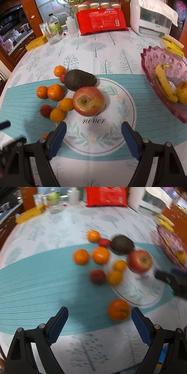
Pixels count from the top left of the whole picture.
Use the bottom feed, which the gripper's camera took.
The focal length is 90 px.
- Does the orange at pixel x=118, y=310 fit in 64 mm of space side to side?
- yep
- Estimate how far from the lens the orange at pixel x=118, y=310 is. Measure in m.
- around 0.156 m
